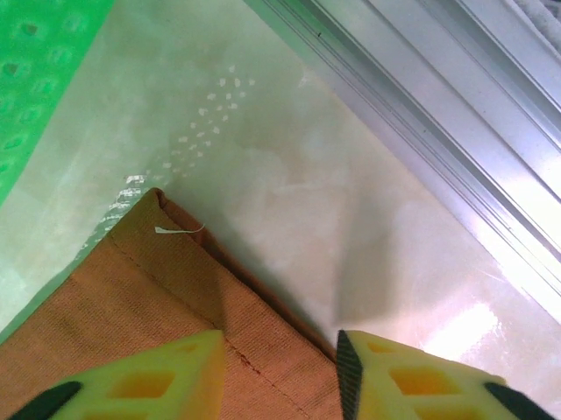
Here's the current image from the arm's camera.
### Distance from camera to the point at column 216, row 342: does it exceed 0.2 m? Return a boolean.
False

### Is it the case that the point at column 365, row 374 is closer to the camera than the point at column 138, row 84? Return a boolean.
True

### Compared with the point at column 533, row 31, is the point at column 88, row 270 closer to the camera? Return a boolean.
False

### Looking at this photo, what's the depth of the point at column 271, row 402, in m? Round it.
Approx. 0.11 m

